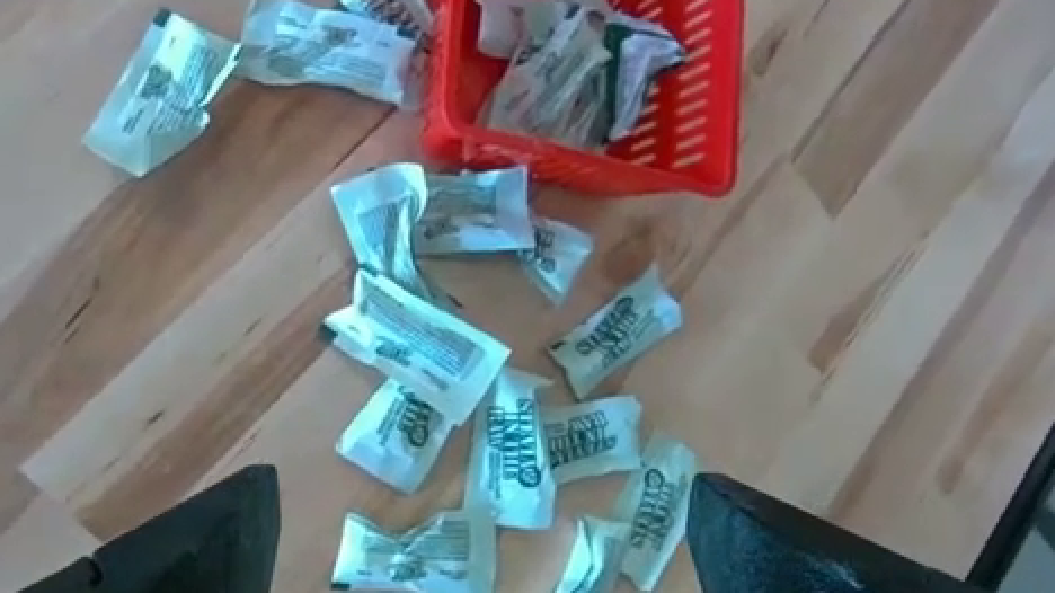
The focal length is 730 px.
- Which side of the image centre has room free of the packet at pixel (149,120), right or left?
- right
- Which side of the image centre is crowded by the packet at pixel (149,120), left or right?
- left
